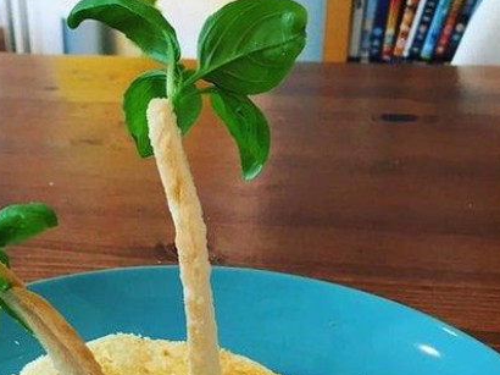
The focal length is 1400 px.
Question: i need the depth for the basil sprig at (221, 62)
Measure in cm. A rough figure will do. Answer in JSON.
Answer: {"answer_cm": 41}

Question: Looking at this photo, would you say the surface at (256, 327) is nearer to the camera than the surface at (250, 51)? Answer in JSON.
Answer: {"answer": false}

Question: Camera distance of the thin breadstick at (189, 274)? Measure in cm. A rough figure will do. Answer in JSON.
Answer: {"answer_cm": 43}

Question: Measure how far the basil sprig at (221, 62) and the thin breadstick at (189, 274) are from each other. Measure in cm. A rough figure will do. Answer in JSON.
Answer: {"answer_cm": 6}

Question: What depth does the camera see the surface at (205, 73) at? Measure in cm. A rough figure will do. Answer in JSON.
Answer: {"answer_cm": 42}

